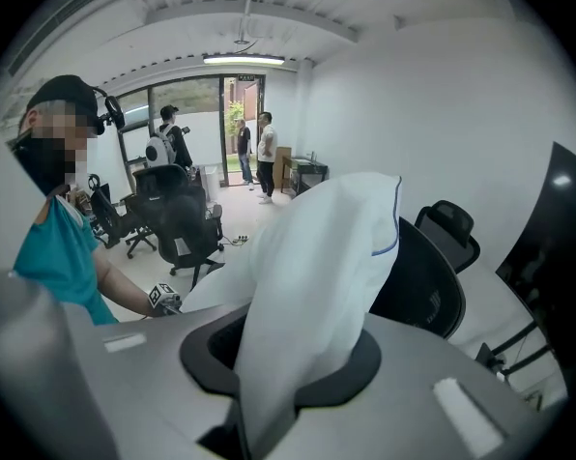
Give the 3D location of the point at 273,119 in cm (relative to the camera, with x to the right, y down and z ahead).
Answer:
(-29.7, -241.3, 273.8)

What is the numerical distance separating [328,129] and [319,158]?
1.762 feet

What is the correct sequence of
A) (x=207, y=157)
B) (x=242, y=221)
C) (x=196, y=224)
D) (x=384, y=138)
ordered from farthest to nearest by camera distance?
(x=207, y=157) > (x=242, y=221) > (x=384, y=138) > (x=196, y=224)

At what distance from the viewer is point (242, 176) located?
3410 mm

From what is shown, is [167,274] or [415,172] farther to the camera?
[167,274]

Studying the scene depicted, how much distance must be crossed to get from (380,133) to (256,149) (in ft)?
9.201

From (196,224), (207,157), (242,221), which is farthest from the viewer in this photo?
(207,157)

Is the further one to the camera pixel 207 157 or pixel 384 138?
pixel 207 157

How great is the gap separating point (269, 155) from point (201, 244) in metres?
1.877

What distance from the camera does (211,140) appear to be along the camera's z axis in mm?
2775

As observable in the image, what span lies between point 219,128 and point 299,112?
1755 mm

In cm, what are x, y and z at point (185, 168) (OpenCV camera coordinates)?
(-130.5, -78.5, 155.1)

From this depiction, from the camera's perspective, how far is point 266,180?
8.493ft

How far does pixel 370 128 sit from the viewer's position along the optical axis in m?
1.328

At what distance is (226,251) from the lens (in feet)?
5.529

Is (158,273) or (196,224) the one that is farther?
(158,273)

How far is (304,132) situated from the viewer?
2.693 meters

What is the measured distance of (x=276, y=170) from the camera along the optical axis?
3111mm

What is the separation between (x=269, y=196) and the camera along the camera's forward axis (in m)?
2.794

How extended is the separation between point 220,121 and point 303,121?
1.806 metres

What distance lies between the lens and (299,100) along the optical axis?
93.88 inches

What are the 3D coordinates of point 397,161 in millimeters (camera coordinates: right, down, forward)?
(1056, -656, 1145)

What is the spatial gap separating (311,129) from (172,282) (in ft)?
10.547
